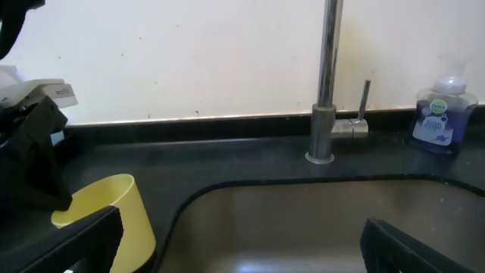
What depth does the camera see the soap bottle at (444,114) at in m? Use a full sentence.
The z-distance from the camera to the soap bottle at (444,114) is 0.354 metres.
Does the end effector need a leftward or rightward shift to align with the soap bottle at (444,114)? Use a full sentence.
With the gripper as reference, the soap bottle at (444,114) sits to the right.
Give the along-axis distance from the fingertip plane to the faucet at (326,83). (Unit: m) Use a full sentence.
Only counting the approach direction, the faucet at (326,83) is forward of the fingertip plane by 0.286 metres.
Looking at the image, how far left or right of the fingertips is the faucet at (326,83) in m? Use a full sentence.
The left/right displacement of the faucet at (326,83) relative to the tool tip is 0.104 metres right.
